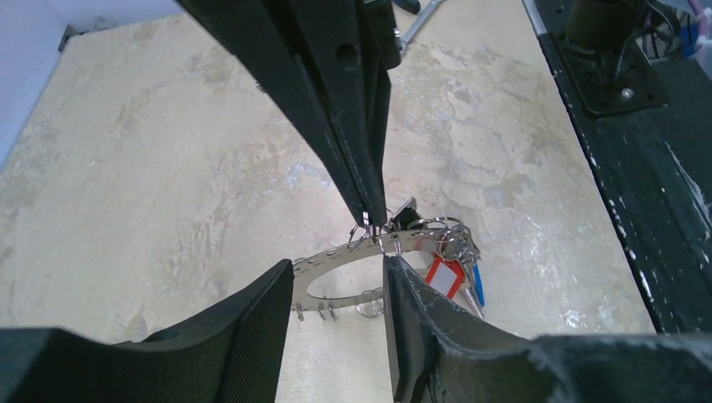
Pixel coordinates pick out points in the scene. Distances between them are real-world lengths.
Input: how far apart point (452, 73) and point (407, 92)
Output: about 56mm
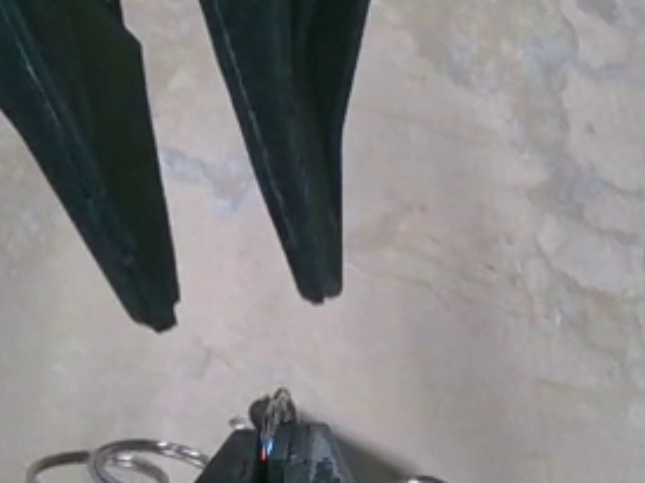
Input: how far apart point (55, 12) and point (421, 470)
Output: about 219mm
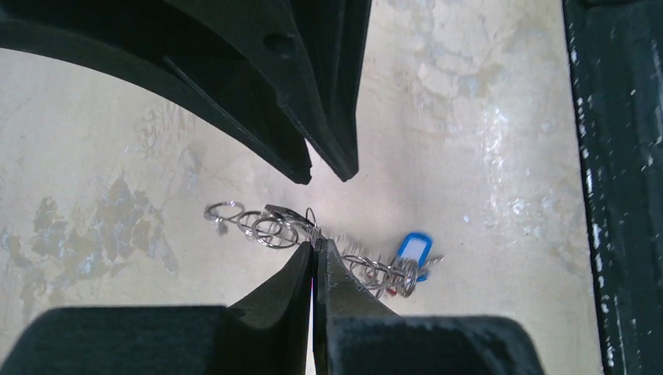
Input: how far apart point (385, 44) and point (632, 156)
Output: about 234mm
